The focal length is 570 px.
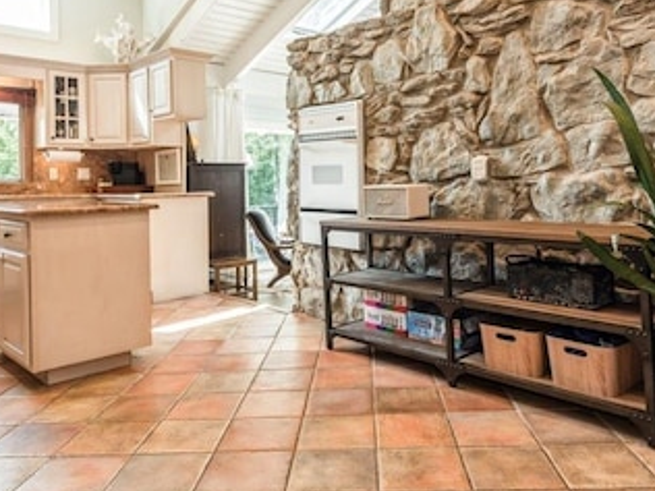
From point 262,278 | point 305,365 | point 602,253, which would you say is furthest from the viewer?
point 262,278

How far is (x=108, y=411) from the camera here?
8.52 feet

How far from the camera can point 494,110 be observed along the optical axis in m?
3.02

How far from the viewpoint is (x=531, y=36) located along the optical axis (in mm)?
2825

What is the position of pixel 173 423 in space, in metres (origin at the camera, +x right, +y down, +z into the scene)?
(-0.63, 0.72, 2.45)

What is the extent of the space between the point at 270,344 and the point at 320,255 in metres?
0.76

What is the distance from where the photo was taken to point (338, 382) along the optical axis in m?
2.89

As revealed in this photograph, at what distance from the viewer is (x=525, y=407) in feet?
8.36

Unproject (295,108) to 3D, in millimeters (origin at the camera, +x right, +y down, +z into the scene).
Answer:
(-236, -1027, 4141)

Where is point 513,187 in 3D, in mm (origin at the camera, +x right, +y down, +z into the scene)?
(982, -317, 2980)

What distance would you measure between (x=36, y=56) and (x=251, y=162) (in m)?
2.69

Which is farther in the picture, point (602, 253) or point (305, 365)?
point (305, 365)

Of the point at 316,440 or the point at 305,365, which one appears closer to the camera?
the point at 316,440

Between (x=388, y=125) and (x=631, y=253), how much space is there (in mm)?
1686

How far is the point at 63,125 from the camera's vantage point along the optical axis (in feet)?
17.5

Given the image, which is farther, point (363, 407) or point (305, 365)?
point (305, 365)

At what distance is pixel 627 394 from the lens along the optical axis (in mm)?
2304

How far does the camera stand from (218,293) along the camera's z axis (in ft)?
17.0

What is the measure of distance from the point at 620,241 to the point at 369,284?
1.34 meters

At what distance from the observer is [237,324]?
13.2 ft

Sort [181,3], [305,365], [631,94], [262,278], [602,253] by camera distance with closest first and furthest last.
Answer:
1. [602,253]
2. [631,94]
3. [305,365]
4. [181,3]
5. [262,278]

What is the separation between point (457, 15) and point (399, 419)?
86.3 inches

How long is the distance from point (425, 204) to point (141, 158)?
3579mm
